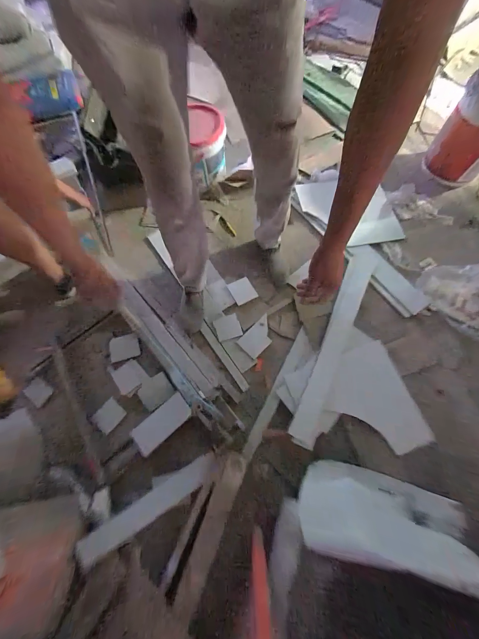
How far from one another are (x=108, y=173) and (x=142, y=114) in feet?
3.121

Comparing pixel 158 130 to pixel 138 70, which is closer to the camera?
pixel 138 70

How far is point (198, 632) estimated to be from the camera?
584 mm

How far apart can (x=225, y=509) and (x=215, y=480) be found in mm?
82

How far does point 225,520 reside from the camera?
74.0 centimetres

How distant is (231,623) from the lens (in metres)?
0.610

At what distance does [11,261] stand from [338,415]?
1.434 metres

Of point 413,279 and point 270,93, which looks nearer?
point 270,93

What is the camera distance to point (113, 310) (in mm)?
1101

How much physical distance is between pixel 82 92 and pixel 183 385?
7.127 feet

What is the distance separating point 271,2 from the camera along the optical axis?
1.477 feet

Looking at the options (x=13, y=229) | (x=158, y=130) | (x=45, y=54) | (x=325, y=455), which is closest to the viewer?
(x=158, y=130)

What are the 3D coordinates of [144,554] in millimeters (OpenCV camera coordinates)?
(-284, 704, 736)

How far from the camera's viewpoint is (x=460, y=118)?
110.6 cm

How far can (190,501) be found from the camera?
0.794 meters

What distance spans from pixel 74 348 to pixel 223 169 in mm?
1064

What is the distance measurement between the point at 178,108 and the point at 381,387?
1.020 m

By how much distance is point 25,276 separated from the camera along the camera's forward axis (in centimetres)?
107.1

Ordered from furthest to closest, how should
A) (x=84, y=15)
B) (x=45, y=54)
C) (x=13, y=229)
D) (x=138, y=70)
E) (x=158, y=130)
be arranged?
(x=45, y=54) → (x=13, y=229) → (x=158, y=130) → (x=138, y=70) → (x=84, y=15)

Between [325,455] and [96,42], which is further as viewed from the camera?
[325,455]

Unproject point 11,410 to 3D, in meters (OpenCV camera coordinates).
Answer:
(-0.851, 0.340, 0.913)

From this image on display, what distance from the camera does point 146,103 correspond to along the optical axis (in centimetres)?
46.8

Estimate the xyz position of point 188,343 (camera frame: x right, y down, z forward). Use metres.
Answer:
(-0.208, 0.097, 1.001)
